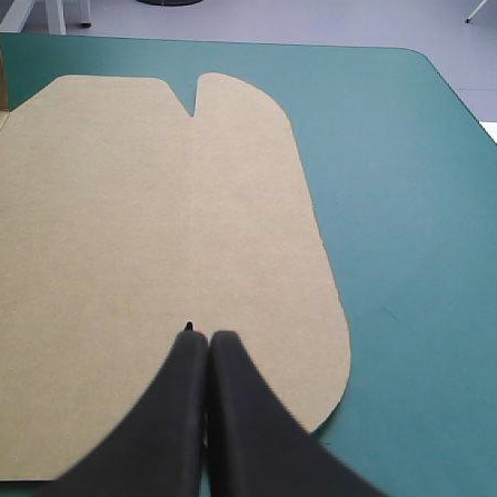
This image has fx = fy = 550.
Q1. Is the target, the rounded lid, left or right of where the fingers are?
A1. left

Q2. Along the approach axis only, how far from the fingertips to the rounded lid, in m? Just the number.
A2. 0.269

